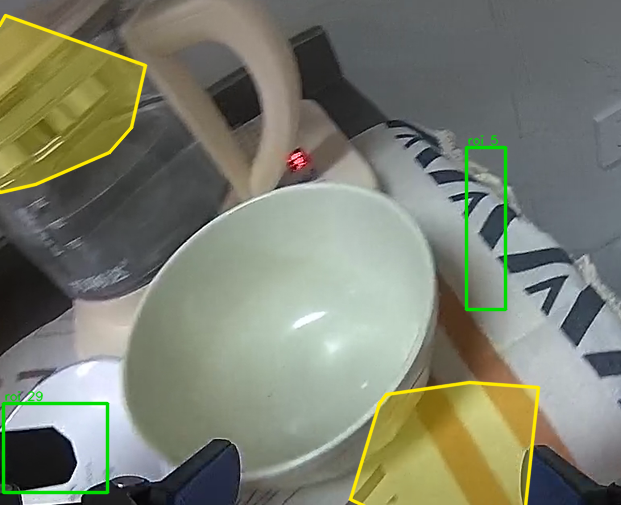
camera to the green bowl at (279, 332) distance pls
Approx. 337 mm.
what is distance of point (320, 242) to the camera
Approx. 308 mm.
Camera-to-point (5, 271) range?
Approx. 489 mm.
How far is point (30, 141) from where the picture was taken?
Approx. 270 mm.
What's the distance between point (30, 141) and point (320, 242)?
Approx. 157 mm.
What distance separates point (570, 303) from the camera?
Approx. 273 mm.
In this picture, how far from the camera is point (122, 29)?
Approx. 276 mm.
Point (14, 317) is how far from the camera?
Approx. 467 mm.
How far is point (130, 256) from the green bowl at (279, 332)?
Approx. 94 mm.
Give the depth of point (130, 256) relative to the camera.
Approx. 323 mm.
